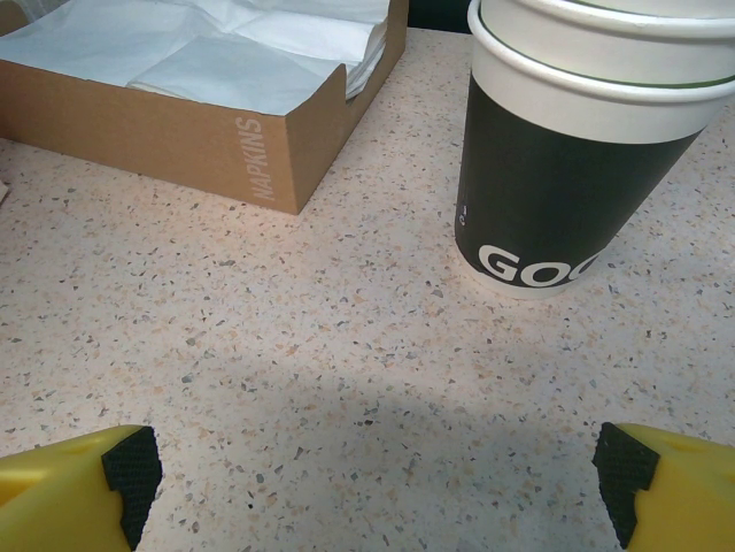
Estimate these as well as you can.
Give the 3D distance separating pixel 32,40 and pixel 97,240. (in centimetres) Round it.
roughly 14 cm
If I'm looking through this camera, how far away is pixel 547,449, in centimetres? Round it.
roughly 17 cm
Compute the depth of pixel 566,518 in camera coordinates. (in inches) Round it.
roughly 6 in
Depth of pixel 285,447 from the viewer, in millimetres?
roughly 164 mm
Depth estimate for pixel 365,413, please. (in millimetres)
roughly 173 mm
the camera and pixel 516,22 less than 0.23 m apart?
yep
